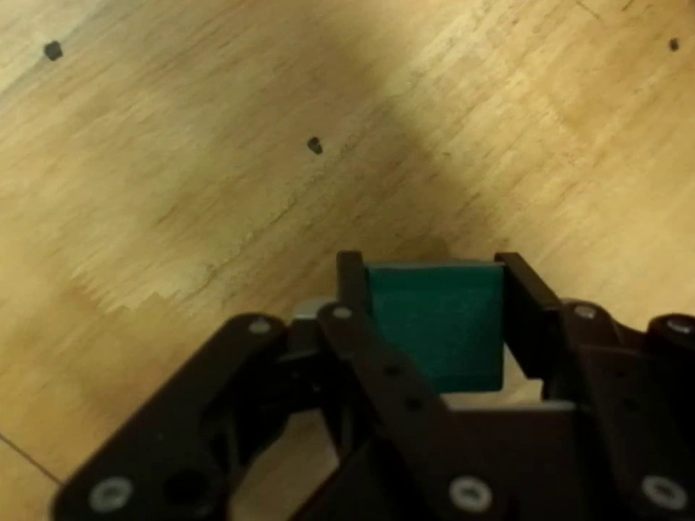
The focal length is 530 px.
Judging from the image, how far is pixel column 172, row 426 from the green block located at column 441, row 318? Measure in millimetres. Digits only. 90
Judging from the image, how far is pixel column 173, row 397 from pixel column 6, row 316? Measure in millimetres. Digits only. 126
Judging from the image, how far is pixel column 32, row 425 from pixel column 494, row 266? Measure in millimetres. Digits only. 167
